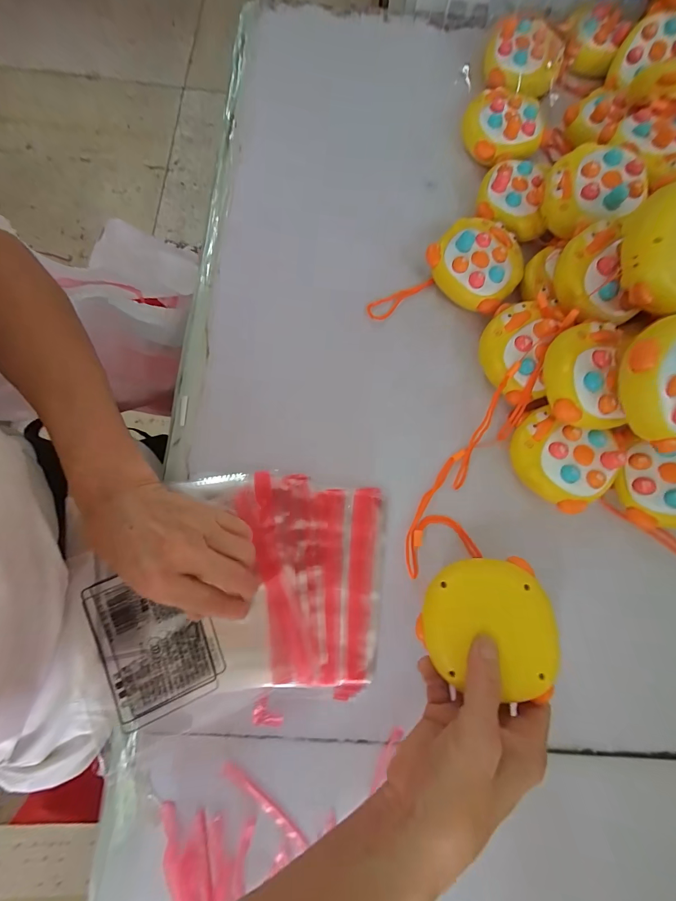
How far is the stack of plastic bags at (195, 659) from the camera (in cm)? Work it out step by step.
Endpoints: (82, 598), (377, 598)
Real size ≈ 23.8 cm
Apparent size = 377 − 82 = 295 px
Focal length ≈ 330 px
Distance = focal length × real size ÷ apparent size = 330 × 23.8 ÷ 295 = 26.6 cm
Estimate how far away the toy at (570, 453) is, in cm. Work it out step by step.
Endpoints: (509, 442), (614, 482)
Real size ≈ 9.6 cm
Apparent size = √((614 − 509)² + (482 − 442)²) = 112 px
Distance = focal length × real size ÷ apparent size = 330 × 9.6 ÷ 112 = 28.3 cm
